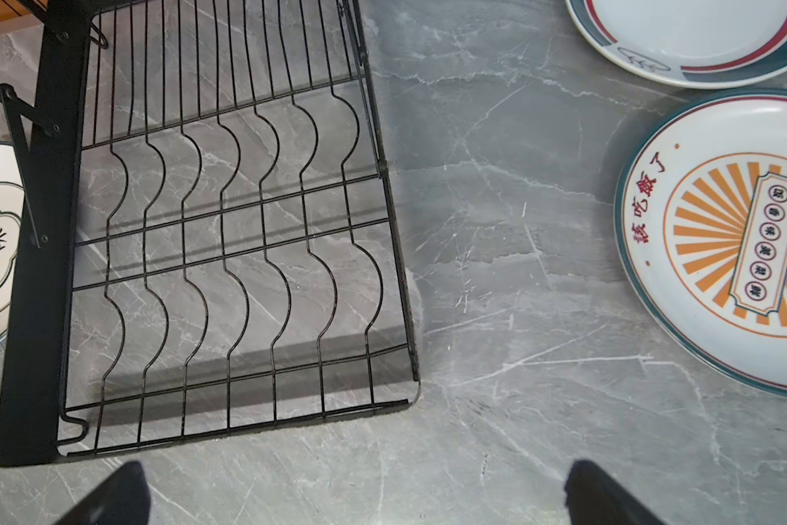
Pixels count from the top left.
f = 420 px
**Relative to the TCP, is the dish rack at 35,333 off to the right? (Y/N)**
N.

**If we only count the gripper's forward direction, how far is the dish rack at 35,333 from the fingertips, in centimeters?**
19.3 cm from the fingertips.

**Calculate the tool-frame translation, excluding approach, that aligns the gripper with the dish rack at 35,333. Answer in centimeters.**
It's 24.7 cm to the left and 11.1 cm down.

